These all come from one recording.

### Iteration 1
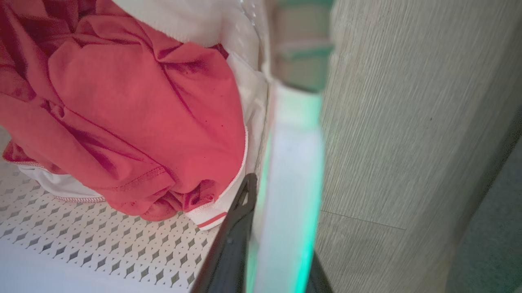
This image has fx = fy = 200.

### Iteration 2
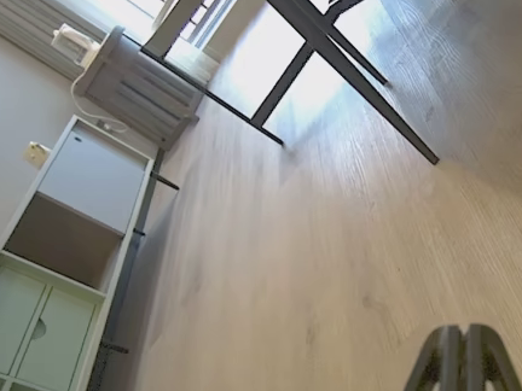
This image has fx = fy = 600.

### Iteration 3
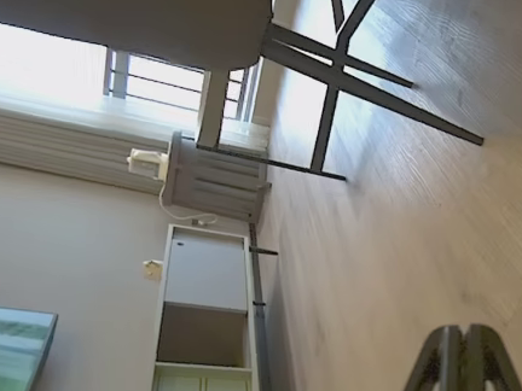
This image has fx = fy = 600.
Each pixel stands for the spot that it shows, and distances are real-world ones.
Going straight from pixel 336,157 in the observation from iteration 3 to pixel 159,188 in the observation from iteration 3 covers 201 centimetres.
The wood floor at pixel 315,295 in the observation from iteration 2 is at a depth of 122 centimetres.
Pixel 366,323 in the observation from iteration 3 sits 153 centimetres from the camera.
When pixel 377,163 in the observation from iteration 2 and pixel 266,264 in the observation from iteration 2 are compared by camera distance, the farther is pixel 266,264 in the observation from iteration 2.
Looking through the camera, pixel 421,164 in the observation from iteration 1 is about 18 centimetres away.
